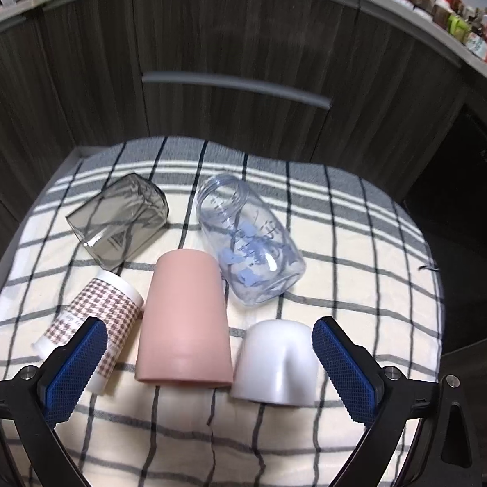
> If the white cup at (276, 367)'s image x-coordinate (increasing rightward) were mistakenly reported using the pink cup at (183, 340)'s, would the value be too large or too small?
too small
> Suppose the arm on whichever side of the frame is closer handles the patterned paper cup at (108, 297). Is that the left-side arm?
yes
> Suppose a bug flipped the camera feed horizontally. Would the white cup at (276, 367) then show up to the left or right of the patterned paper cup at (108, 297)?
left
